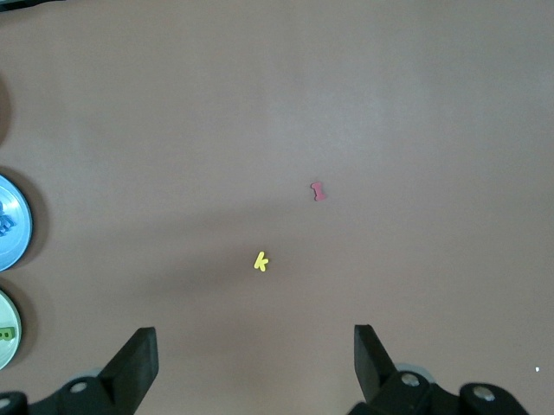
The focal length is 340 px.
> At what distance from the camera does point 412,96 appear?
22.6 in
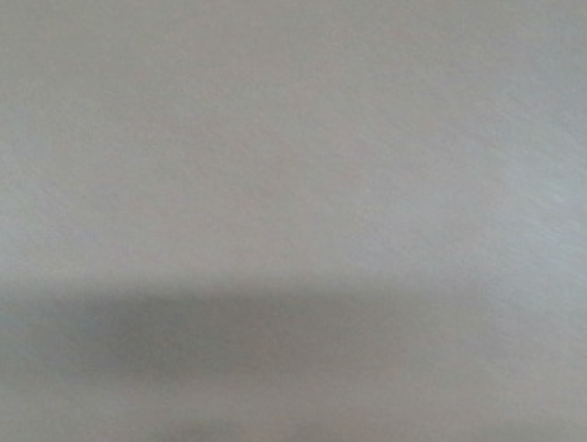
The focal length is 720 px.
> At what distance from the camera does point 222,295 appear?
9.1 in
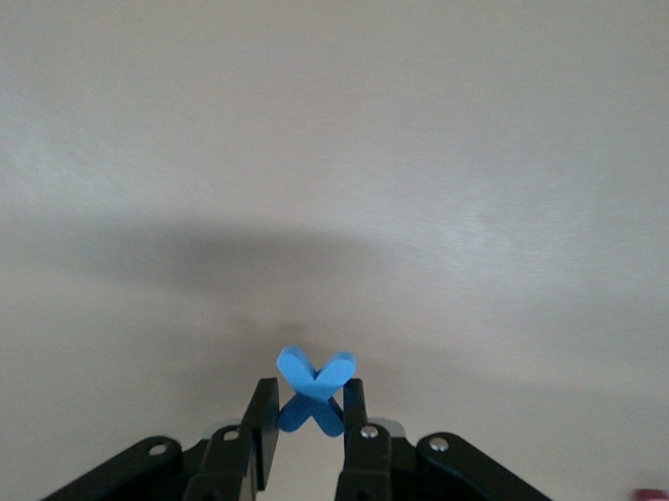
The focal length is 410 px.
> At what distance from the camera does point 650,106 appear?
8.2 in
